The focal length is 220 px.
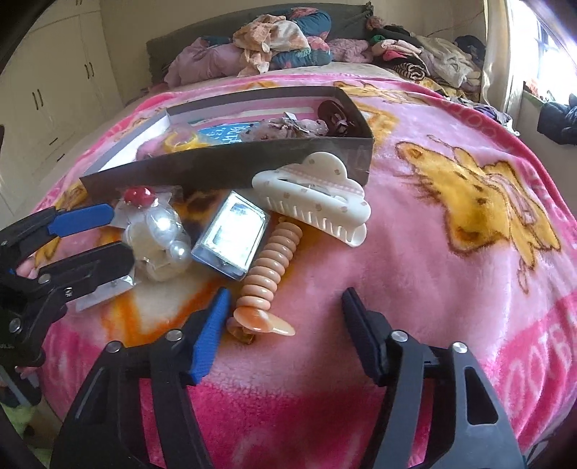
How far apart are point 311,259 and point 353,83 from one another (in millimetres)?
540

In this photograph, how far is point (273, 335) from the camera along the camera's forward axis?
10.3cm

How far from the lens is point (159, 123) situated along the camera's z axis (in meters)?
0.30

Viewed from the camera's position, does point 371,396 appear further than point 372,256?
No

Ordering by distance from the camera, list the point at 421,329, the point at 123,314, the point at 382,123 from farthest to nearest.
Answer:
1. the point at 382,123
2. the point at 123,314
3. the point at 421,329

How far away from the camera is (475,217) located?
4.76 inches

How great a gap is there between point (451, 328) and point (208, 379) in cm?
12.3

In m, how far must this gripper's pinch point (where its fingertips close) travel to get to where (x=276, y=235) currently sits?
0.04

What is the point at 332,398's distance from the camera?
3.04 inches

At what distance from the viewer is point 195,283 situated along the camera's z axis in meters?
0.12

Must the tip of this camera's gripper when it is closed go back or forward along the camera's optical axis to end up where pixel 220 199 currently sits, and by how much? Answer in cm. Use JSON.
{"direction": "forward", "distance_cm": 3.4}

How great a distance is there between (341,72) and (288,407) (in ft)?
3.42

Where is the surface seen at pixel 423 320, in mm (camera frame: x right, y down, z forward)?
(68, 42, 89)

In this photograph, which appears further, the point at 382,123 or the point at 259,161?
the point at 382,123

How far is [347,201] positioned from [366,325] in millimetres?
65

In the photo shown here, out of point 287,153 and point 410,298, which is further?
point 287,153

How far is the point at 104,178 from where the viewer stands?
16.0cm

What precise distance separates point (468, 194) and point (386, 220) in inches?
3.63

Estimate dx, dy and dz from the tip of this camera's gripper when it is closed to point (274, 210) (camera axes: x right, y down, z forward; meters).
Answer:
(-0.009, -0.053, 0.013)

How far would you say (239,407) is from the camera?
7.8 cm

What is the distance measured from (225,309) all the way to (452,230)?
0.490 ft

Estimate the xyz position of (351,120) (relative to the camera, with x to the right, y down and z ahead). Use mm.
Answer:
(61, -111, 184)

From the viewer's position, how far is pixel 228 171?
15.6 cm

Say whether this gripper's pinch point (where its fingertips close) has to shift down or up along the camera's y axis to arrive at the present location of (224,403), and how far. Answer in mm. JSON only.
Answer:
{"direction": "down", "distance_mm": 42}

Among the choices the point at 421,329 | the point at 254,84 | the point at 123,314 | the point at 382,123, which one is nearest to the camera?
the point at 421,329

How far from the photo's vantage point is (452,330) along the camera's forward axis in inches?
3.13

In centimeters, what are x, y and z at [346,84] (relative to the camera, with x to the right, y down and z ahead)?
(14.8, -37.8, 44.3)
